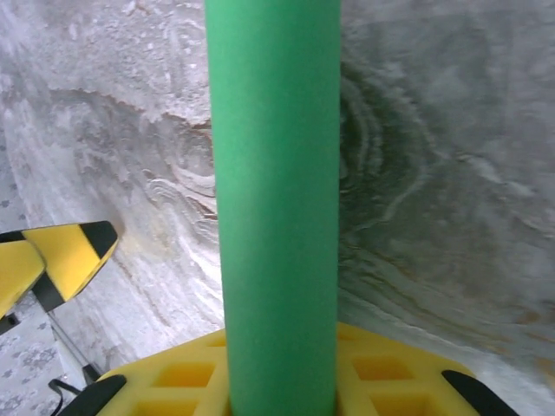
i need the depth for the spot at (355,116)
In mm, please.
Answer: Estimated at 98 mm.
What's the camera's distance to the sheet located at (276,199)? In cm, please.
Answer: I'd estimate 5 cm.
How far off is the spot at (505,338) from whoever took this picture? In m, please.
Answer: The spot at (505,338) sits about 0.09 m away.
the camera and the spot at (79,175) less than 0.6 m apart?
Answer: Yes.
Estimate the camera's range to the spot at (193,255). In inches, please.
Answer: I'd say 7 in.
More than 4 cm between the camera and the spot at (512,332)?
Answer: Yes.
